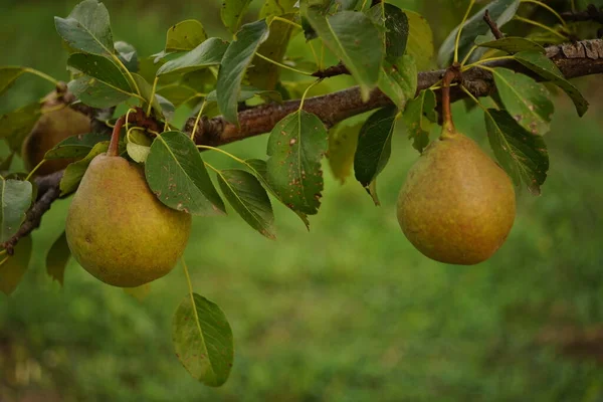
**Question:** What's the grasp width for the partially hidden pear at (456, 202)?
**Answer:** Approximately 72 mm.

**Question:** How wide do my fingers need to spread to hold the yellow-green pear at (124, 225)?
**Answer:** Approximately 77 mm.

**Question:** The leaf stem at (282, 65): how long?
**Answer:** Approximately 39 mm.

**Question:** The pointed leaf at (297, 161) width?
**Answer:** Approximately 33 mm.

**Question:** What's your best estimate of how long the pear stem at (446, 99) is?
**Answer:** Approximately 47 mm.

**Question:** Length of the pointed leaf at (297, 161) (longest side)?
**Answer:** Approximately 60 mm.

